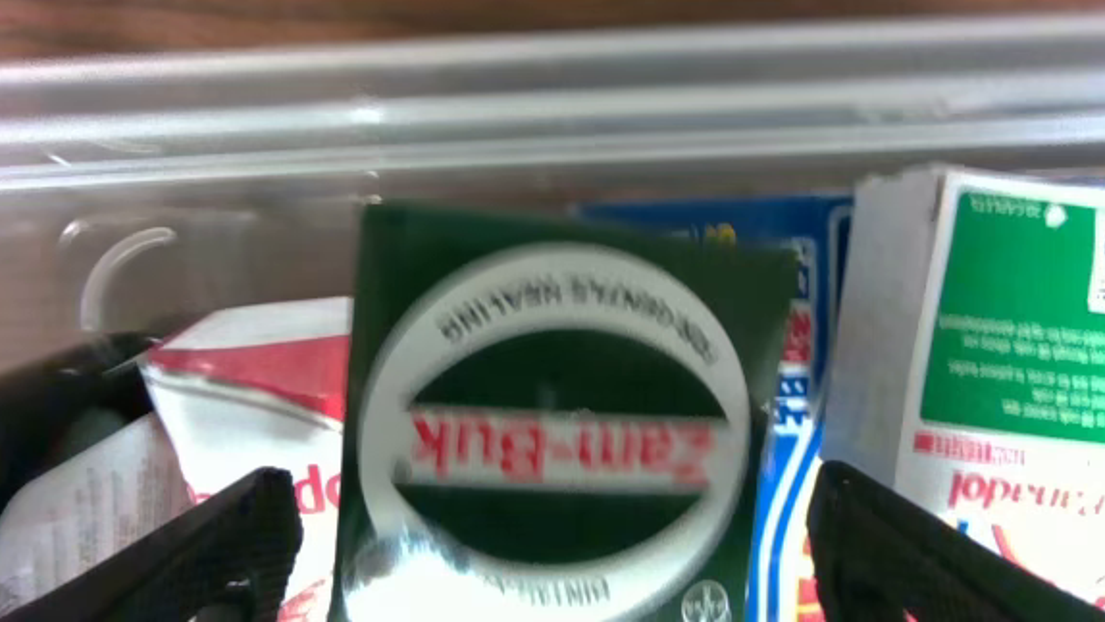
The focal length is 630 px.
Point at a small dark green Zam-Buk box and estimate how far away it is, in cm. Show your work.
Pixel: (565, 353)
Opposite edges: (347, 410), (757, 451)
Span in the image = √((757 − 347)² + (451 − 410)²) = 412 px
True span ≈ 5.5 cm
Distance from the camera = focal length × true span / span in the image = 630 × 5.5 / 412 = 8.4 cm
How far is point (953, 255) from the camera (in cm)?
8.6
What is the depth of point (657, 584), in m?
0.084
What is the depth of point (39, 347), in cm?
14.6
